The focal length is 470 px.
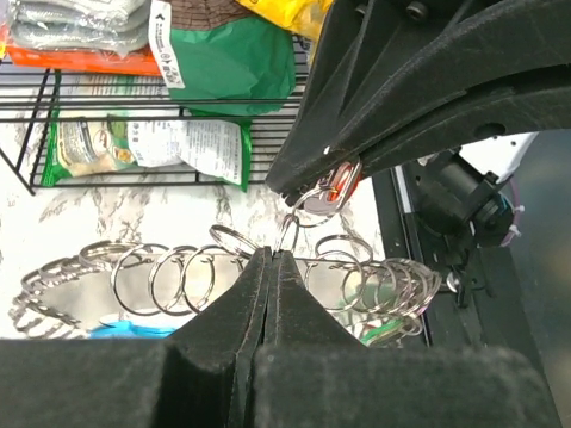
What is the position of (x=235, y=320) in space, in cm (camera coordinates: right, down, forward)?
(-1.0, 2.0, 9.0)

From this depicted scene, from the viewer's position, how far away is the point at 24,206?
603mm

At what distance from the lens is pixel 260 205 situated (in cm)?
61.6

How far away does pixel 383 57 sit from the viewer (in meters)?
0.157

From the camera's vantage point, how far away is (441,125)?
0.464 feet

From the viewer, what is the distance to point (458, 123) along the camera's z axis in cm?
14.0

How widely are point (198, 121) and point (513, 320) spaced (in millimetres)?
444

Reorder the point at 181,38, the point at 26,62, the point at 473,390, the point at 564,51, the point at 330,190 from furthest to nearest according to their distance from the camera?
the point at 26,62 → the point at 181,38 → the point at 330,190 → the point at 564,51 → the point at 473,390

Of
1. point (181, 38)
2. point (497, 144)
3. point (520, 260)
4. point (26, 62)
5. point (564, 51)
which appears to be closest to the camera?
point (564, 51)

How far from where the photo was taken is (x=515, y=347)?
0.540m

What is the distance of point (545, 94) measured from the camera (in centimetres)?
11.9

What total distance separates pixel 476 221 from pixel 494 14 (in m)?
0.531

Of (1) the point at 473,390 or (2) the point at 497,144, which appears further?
(2) the point at 497,144

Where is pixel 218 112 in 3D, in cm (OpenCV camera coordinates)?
(-7.4, -11.4, 52.1)

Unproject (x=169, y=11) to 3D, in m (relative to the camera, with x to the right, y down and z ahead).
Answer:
(-0.100, -0.175, 0.398)

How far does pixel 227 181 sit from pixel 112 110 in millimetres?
171

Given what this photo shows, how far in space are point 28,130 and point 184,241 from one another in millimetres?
248

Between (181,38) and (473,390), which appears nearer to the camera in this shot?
(473,390)

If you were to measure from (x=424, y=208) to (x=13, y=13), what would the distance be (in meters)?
0.515

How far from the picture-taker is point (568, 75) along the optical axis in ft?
0.378

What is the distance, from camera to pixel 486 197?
47.7 cm

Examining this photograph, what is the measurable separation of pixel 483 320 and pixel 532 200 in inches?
7.66

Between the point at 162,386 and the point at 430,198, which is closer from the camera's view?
the point at 162,386
